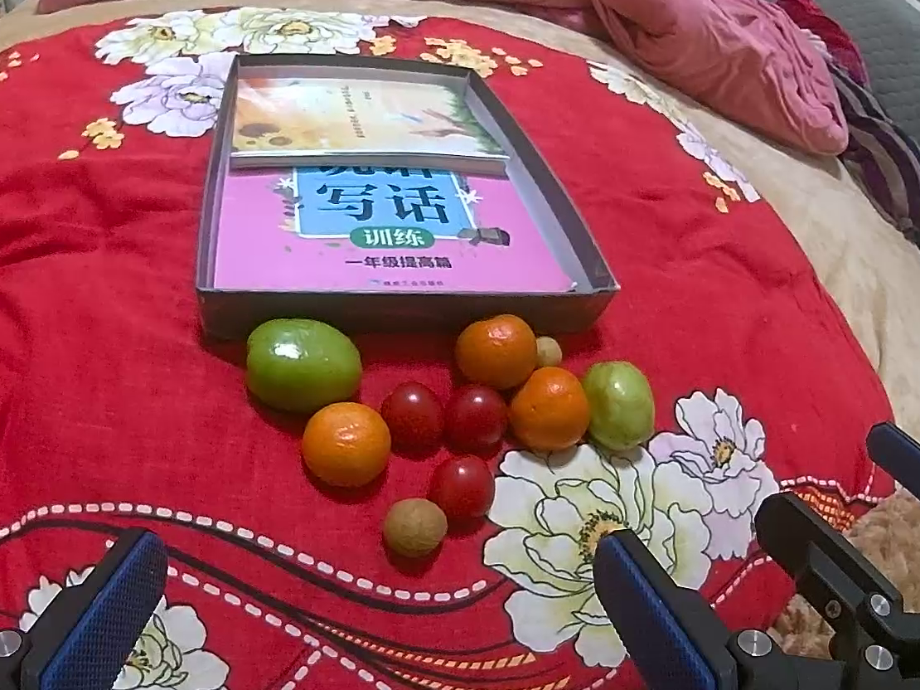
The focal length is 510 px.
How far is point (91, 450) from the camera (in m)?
0.20
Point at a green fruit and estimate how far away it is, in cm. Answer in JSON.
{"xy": [305, 366], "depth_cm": 21.9}
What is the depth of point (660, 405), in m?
0.26
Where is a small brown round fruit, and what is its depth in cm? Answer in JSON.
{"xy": [416, 522], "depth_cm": 20.4}
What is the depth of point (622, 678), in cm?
20.1
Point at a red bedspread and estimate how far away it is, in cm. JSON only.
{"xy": [6, 384], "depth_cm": 20.9}
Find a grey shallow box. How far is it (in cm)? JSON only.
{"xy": [231, 313], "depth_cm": 23.0}
